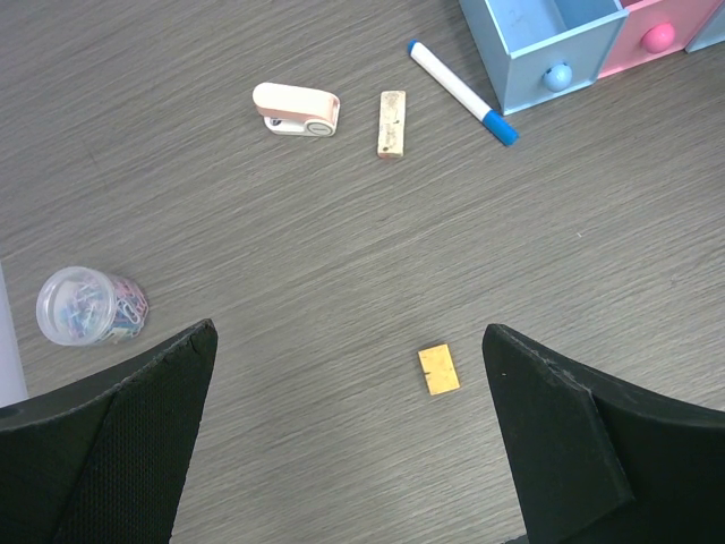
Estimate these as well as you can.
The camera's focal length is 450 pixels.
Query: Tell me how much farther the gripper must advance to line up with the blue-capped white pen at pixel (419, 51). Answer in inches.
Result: 11.5 inches
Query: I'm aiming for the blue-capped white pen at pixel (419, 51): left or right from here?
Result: Right
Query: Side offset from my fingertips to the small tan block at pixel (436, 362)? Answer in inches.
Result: 2.2 inches to the right
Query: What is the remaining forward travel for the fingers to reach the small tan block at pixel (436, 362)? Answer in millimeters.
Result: 73 millimeters
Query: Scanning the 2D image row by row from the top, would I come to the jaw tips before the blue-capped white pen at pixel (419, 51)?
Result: No
